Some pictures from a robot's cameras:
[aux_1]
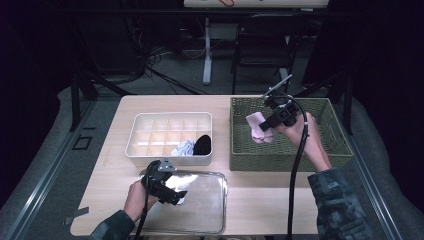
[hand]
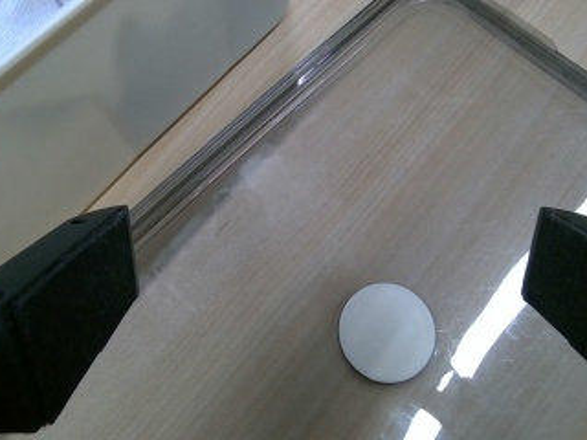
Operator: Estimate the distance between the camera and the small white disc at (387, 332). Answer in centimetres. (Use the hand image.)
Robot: 15
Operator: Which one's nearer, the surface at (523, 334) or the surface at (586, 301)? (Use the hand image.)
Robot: surface at (586, 301)
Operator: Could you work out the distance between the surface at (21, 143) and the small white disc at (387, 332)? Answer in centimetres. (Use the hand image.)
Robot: 13
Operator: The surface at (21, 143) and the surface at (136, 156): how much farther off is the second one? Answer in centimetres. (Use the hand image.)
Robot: 5
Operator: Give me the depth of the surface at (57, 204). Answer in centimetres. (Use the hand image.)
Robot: 14
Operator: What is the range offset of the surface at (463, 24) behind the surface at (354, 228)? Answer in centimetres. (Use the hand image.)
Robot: 3
